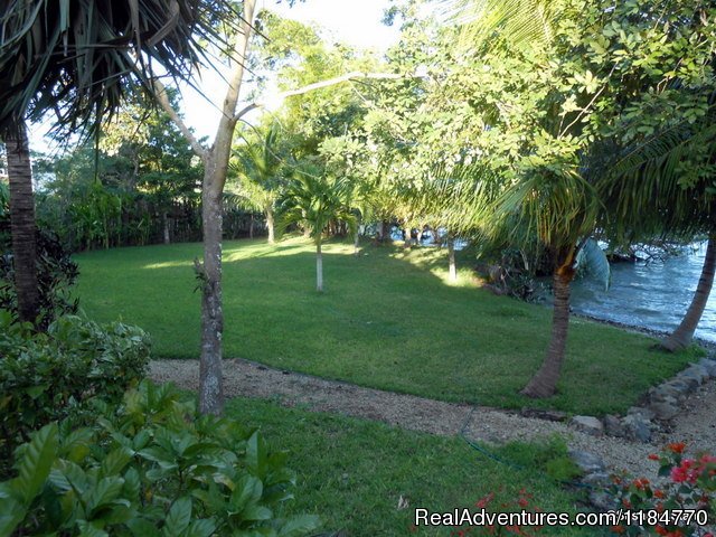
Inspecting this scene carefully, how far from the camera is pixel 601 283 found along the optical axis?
795 inches

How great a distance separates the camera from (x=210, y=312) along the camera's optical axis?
207 inches

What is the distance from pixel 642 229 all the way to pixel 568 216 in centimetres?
173

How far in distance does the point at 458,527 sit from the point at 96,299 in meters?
10.5

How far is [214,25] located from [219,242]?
2.34 meters

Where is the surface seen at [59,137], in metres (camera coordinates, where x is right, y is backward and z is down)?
(-1.47, -2.72, -0.65)

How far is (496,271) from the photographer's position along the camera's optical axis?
1692 cm

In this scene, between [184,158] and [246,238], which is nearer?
[184,158]

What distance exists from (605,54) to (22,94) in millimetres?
4558

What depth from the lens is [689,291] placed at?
19156 mm

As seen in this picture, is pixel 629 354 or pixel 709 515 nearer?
pixel 709 515

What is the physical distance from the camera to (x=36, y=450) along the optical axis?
105 cm

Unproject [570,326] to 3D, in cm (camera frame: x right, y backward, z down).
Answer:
(465, -1207, 126)

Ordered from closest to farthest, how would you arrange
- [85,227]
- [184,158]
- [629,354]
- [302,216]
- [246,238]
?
[629,354] → [302,216] → [85,227] → [184,158] → [246,238]

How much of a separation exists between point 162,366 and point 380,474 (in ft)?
14.7

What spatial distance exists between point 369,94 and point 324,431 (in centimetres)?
447

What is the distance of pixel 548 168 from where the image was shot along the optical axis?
16.1 ft

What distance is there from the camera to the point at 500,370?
8188 millimetres

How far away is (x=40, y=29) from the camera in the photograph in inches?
88.1

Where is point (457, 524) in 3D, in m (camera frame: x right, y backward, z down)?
(0.62, -3.46, 1.61)

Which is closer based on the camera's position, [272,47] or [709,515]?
[709,515]

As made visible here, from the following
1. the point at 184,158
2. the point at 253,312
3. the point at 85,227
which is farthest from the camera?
the point at 184,158

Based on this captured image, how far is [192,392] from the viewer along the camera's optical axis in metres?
6.41
